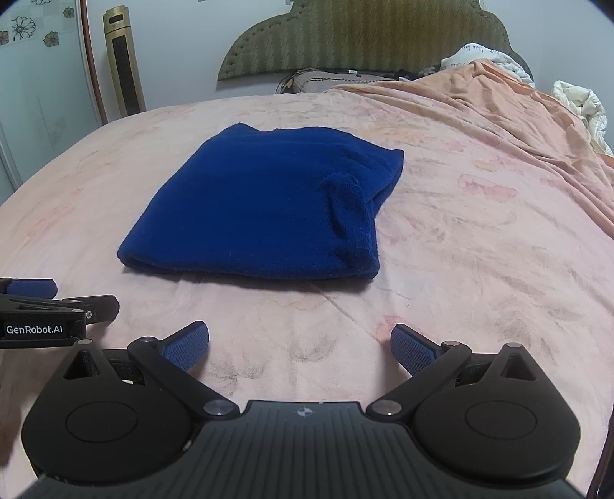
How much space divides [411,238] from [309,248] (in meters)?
0.09

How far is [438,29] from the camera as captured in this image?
1092 mm

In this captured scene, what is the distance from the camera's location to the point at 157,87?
1.21 m

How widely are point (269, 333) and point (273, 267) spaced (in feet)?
0.14

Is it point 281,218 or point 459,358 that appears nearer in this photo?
point 459,358

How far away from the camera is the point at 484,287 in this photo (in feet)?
0.58

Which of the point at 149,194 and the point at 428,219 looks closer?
the point at 428,219

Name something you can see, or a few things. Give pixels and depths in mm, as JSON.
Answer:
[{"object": "green padded headboard", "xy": [365, 34], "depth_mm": 1130}, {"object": "gold tower appliance", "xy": [122, 61], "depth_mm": 882}, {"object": "orange blanket", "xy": [499, 111], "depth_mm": 461}, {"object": "pillow", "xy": [318, 80], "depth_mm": 991}]

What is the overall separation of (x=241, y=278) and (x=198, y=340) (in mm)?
84

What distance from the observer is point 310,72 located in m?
1.14

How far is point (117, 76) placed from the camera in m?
0.91

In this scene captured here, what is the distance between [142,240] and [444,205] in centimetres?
27.6

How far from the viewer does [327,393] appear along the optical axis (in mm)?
137

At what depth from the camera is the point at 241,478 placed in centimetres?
3.8

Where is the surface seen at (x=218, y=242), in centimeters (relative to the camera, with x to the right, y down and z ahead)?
(-6.0, -1.0, 19.7)

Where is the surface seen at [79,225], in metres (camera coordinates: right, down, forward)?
(-0.272, -0.038, 0.269)

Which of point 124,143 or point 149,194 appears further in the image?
point 124,143

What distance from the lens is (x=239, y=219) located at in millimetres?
211
